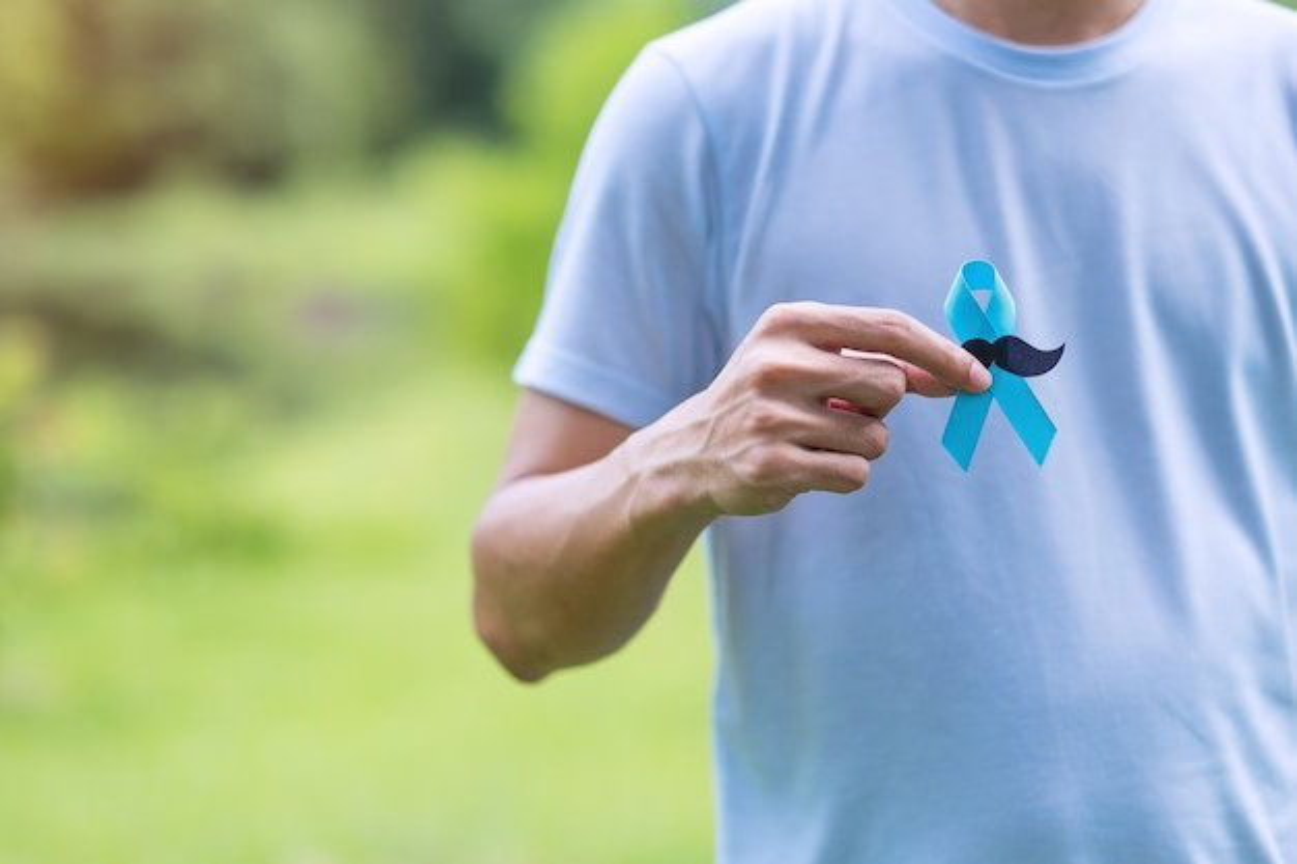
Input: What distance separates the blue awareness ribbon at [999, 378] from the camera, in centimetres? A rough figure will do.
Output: 160 cm
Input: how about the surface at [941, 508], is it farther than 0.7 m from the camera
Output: yes
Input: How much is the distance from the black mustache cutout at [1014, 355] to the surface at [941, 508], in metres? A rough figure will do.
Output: 0.11 m
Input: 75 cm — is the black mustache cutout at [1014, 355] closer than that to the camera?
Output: no
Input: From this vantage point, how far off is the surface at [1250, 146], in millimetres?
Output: 1733 mm
